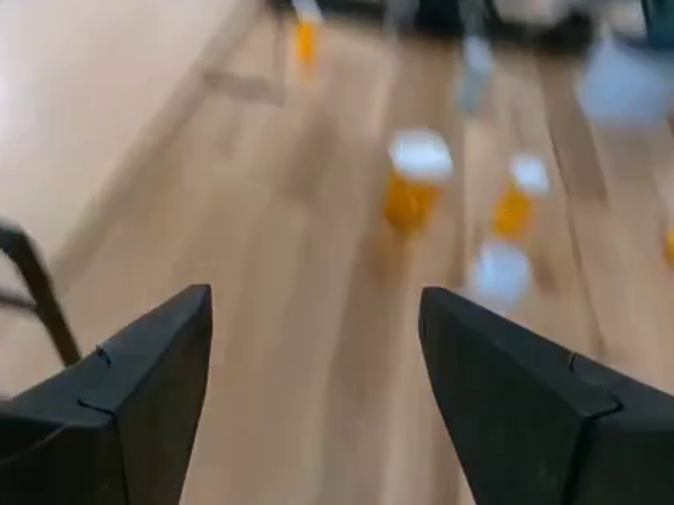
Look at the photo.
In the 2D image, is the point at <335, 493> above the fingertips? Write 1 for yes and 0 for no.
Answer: 0.
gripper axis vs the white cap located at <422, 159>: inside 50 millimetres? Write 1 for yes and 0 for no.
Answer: 0
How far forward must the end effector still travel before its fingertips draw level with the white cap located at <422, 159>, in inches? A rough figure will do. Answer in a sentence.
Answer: The remaining forward travel before the fingers are even with the white cap located at <422, 159> is 12 inches.
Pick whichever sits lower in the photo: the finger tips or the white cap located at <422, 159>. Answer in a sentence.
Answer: In the photo, the finger tips appear lower than the white cap located at <422, 159>.
